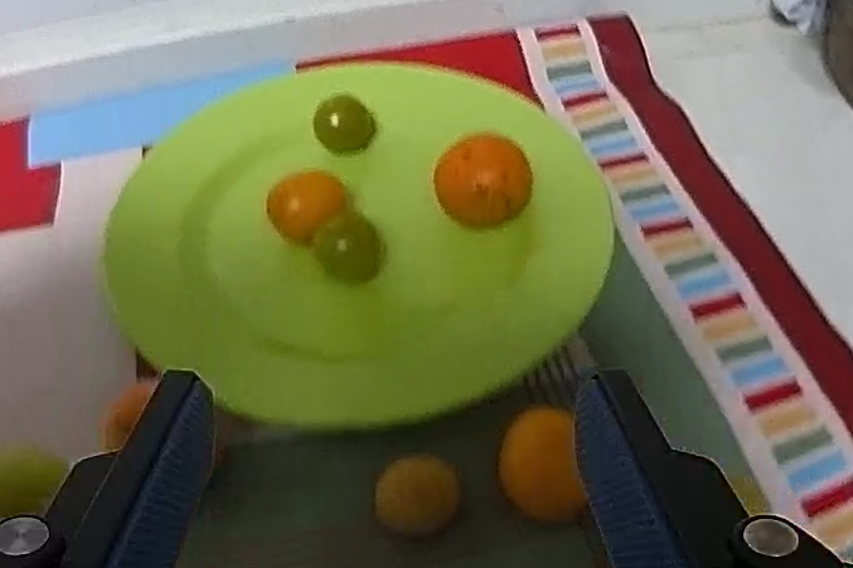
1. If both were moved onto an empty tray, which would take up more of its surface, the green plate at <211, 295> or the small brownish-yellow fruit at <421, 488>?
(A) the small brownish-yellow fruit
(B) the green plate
(B) the green plate
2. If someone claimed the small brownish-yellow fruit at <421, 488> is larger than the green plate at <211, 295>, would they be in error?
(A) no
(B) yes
(B) yes
